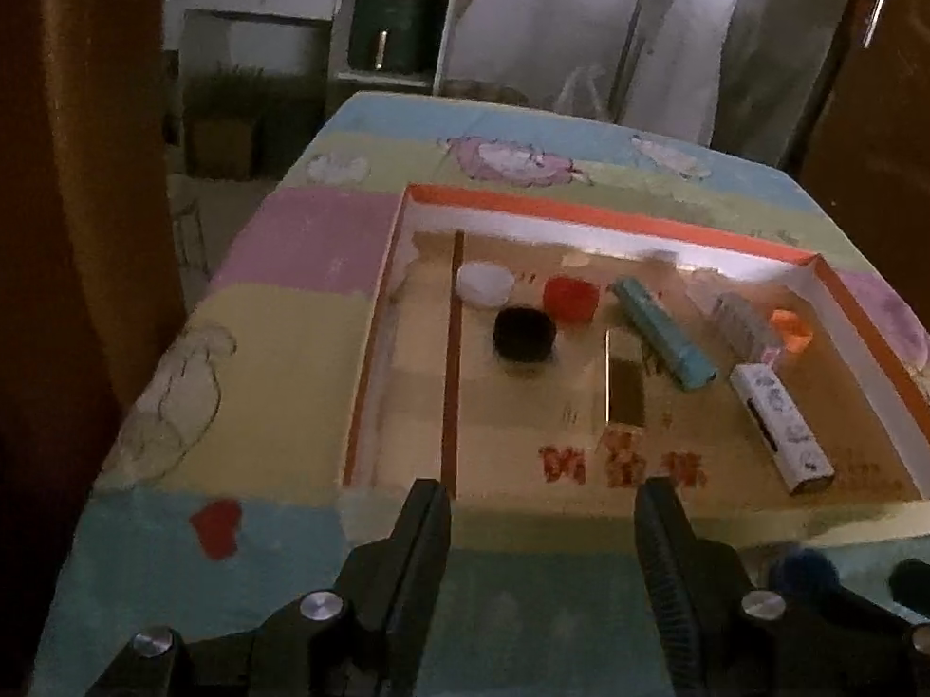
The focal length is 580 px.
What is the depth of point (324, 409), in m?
0.233
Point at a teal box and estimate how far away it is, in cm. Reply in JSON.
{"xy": [663, 331], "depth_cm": 30.3}
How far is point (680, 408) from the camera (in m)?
0.281
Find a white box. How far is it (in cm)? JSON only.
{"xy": [782, 426], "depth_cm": 26.9}
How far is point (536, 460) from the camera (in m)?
0.239
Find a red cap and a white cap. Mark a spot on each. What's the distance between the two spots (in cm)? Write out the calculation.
Red cap: pixel (570, 298), depth ≈ 30.9 cm
White cap: pixel (485, 282), depth ≈ 30.4 cm
Difference across the image ≈ 4.6 cm
Depth difference = 30.9 − 30.4 = 0.5 cm
Total distance = √(difference across the image² + depth difference²) = √(4.6² + 0.5²) = 4.6 cm
